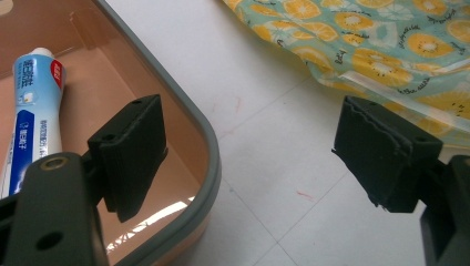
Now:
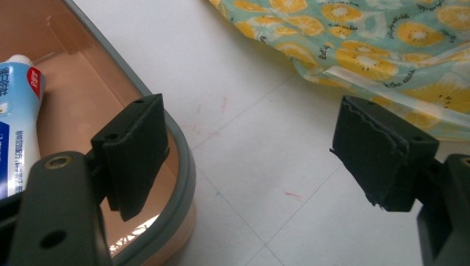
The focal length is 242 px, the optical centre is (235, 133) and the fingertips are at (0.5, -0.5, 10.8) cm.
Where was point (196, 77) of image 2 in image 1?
[212, 77]
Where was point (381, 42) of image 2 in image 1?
[392, 51]
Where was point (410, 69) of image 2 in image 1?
[424, 76]
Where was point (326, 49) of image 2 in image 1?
[342, 54]
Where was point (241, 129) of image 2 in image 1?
[254, 129]
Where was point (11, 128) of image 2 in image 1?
[36, 116]
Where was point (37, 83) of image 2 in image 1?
[59, 76]
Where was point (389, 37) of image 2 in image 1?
[400, 46]
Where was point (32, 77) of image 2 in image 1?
[55, 69]
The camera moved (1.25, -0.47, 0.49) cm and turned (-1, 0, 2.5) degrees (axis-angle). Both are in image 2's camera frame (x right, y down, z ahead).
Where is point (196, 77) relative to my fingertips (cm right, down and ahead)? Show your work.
Same point in image 1: (212, 77)
Lens distortion: small
Corrected for the turn = (212, 77) rotated by (1, 0, -2.5) degrees = (209, 74)
Parallax in x = 209 - 196 = 13 px
Pixels from centre = 209 - 235 = -26 px
Depth = (focal length * move right - pixels from centre * move ahead) / parallax = (242 * 1.25 - (-26) * 0.49) / 13 = (302.5 - (-12.74)) / 13 = 315.24 / 13 = 24.2 cm
Right of the camera = (x - centre x) * depth / focal length = (196 - 235) * 24.2 / 242 = -3.9 cm
Down from the camera = (y - centre y) * depth / focal length = (77 - 133) * 24.2 / 242 = -5.6 cm
From the fingertips = (right, down, depth) - fingertips = (-3.9, -5.6, 24.2) - (0.5, -0.5, 10.8) = (-4.4, -5.1, 13.4) cm
Would closing now pinch that exact spot? no
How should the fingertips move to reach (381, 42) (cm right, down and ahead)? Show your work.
Same point in image 1: (392, 51)
Lens distortion: small
Corrected for the turn = (392, 51) rotated by (1, 0, -2.5) degrees = (389, 39)
Parallax in x = 389 - 381 = 8 px, too small to triangulate
Depth by eye ~ 26.1 cm
Right of the camera ~ 16.0 cm
Down from the camera ~ -9.9 cm
From the fingertips = (right, down, depth) - fingertips = (16.0, -9.9, 26.1) - (0.5, -0.5, 10.8) = (15.5, -9.4, 15.3) cm
Would closing now pinch that exact spot? no
